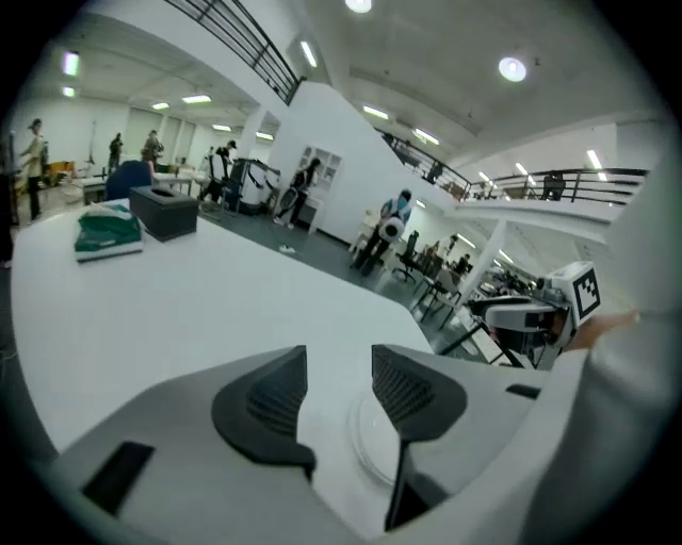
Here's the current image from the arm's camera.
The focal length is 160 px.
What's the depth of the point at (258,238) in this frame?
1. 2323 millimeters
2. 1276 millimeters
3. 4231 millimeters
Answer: 1. 2323 millimeters
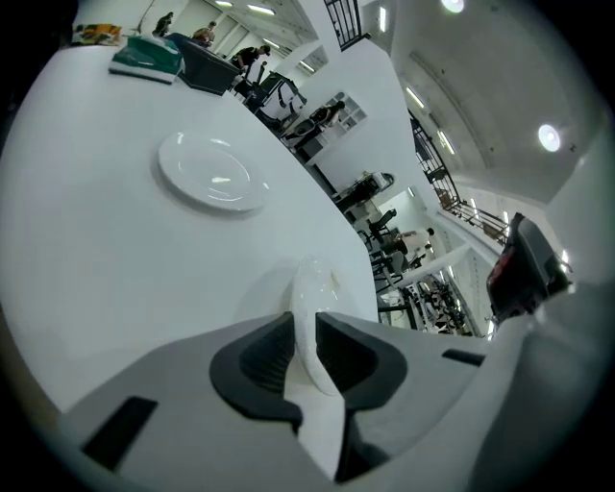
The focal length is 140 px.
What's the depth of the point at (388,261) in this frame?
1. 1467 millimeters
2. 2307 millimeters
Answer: 2. 2307 millimeters
